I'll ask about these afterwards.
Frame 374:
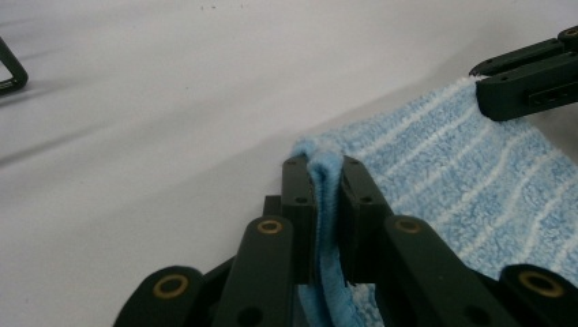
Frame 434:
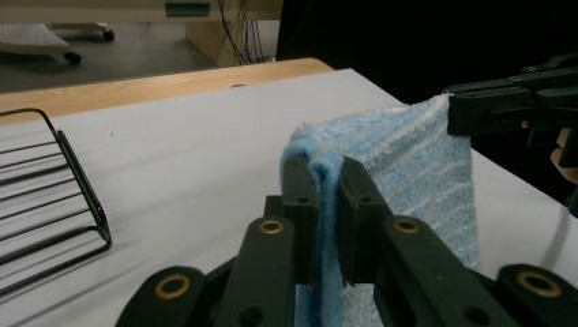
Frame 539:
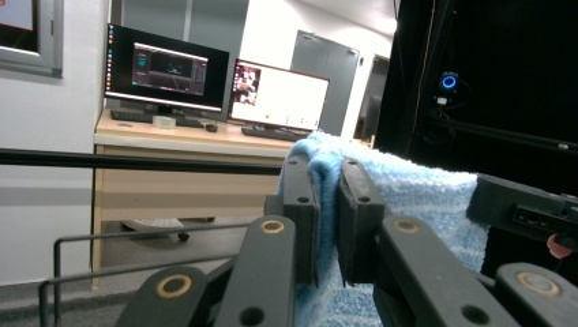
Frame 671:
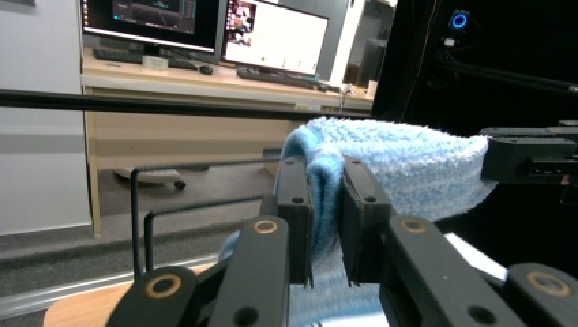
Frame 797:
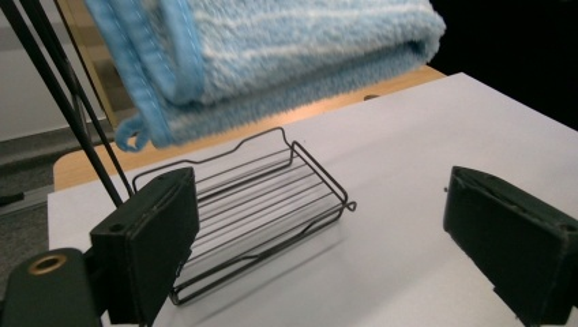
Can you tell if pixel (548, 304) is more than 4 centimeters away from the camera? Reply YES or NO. YES
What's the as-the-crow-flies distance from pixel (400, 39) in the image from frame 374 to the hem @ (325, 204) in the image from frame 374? around 13.9 centimeters
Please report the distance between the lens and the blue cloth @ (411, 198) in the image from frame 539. around 14.1 centimeters
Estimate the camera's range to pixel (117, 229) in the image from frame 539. around 179.4 centimeters
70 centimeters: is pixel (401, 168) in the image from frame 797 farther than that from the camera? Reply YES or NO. NO
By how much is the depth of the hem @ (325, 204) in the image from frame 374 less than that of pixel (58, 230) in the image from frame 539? 110.3 centimeters
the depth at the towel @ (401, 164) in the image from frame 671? around 12.7 centimeters
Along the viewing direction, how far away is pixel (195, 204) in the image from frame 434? around 28.5 centimeters
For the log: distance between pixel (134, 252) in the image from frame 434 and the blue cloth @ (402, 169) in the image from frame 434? around 21.5 centimeters
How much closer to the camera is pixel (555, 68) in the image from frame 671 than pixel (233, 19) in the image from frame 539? 73.3 centimeters
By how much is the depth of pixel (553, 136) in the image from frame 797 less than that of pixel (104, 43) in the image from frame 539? 80.1 centimeters
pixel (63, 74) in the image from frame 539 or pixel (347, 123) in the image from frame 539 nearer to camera pixel (63, 74) in the image from frame 539
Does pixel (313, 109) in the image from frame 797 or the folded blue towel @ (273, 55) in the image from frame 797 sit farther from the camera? pixel (313, 109) in the image from frame 797
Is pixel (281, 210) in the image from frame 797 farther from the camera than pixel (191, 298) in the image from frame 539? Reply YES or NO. YES
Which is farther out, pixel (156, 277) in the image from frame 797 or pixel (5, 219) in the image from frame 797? pixel (5, 219) in the image from frame 797
